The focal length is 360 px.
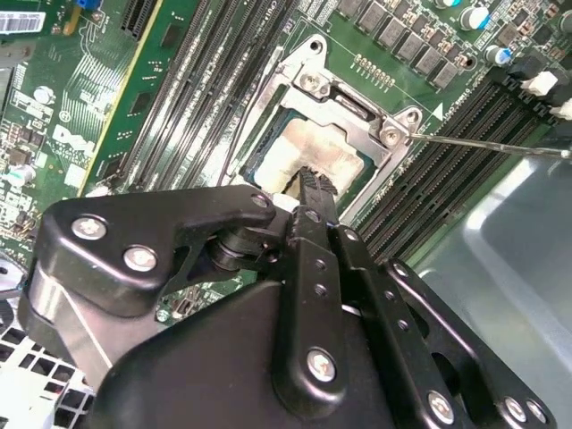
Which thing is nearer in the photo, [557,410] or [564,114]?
[557,410]

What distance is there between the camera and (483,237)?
183 mm

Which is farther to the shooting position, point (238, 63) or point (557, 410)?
point (238, 63)

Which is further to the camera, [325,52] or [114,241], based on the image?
[325,52]

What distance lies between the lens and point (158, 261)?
70 mm

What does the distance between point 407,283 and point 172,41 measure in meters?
0.12

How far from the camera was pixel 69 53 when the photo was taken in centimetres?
15.1

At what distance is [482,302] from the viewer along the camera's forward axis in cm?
16.3

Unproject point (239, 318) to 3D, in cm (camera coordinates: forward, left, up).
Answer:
(7.2, 0.9, -2.1)

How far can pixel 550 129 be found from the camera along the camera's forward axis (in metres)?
0.17

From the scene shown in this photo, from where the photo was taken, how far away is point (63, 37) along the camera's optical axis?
0.15 metres

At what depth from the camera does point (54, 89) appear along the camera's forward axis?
0.520ft

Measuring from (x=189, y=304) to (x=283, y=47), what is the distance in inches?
5.81

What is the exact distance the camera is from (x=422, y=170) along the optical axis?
17.7cm

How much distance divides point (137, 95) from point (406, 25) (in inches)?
4.49

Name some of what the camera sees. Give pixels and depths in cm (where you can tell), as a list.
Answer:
- thin locking lever [492, 143]
- cpu [313, 147]: 16.7 cm

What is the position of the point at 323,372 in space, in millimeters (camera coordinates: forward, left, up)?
(61, -7, -28)

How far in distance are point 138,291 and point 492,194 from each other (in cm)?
18.6
